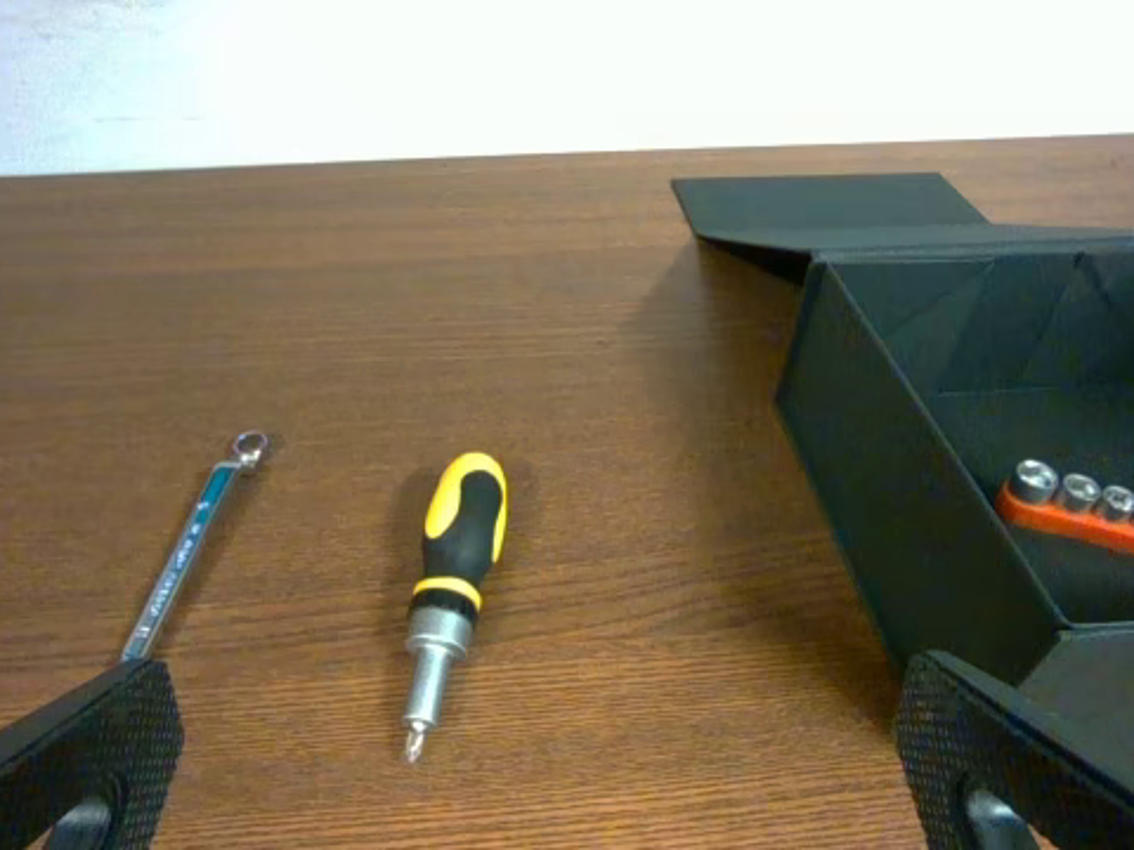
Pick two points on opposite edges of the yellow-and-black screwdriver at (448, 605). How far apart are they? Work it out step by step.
Actual span: about 11.1 cm
Edges: (419, 753), (479, 455)
Apparent span = sqrt((479 - 419)^2 + (753 - 455)^2) = 304 px
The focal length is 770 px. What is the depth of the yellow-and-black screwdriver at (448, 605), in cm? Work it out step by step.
Distance = focal length * actual span / apparent span = 770 * 11.1 / 304 = 28.1 cm
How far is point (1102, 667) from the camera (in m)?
0.20
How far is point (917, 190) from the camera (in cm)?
54.5
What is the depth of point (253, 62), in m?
0.52
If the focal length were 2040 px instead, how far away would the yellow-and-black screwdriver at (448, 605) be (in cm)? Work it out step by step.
Distance = focal length * actual span / apparent span = 2040 * 11.1 / 304 = 74.5 cm
